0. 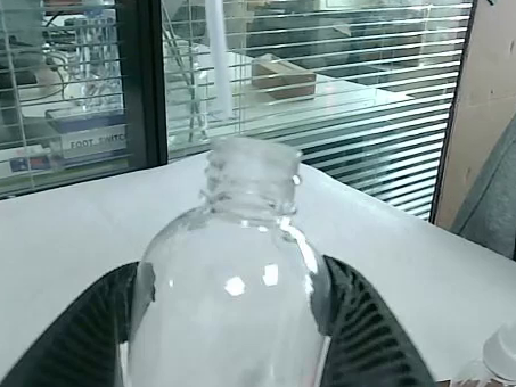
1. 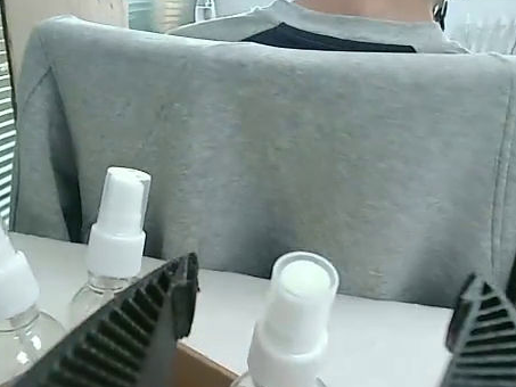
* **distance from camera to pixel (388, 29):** 41.9 centimeters.
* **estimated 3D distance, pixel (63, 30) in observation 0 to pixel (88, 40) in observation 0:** 3.6 centimeters.
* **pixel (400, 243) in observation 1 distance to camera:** 40.0 centimeters.
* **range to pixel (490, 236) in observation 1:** 40.0 centimeters.
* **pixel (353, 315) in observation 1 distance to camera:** 39.0 centimeters.
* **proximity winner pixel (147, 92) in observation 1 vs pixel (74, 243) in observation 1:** Pixel (147, 92) in observation 1.
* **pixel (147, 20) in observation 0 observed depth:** 72.7 centimeters.
